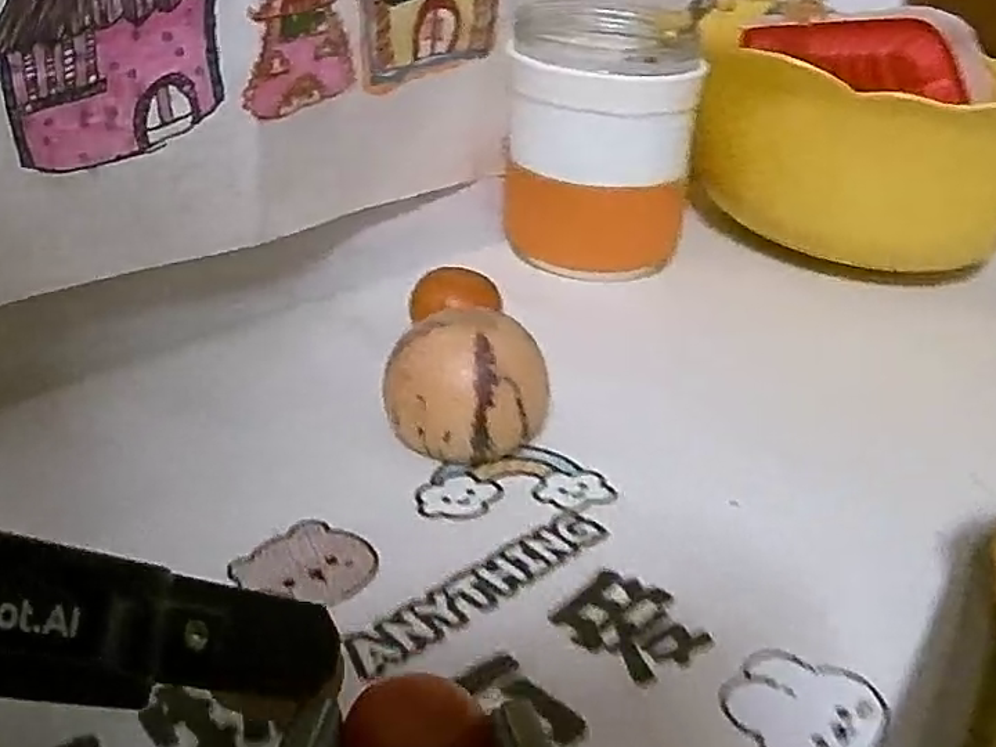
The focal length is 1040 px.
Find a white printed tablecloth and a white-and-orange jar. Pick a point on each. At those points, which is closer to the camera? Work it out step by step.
White printed tablecloth: pixel (793, 412), depth ≈ 34.4 cm
White-and-orange jar: pixel (595, 152), depth ≈ 39.4 cm
Depths: 34.4 < 39.4
Closer to the camera: white printed tablecloth
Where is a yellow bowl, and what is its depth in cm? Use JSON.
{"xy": [876, 166], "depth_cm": 38.4}
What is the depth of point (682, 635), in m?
0.251
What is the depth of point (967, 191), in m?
0.386
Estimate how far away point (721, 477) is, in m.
0.310
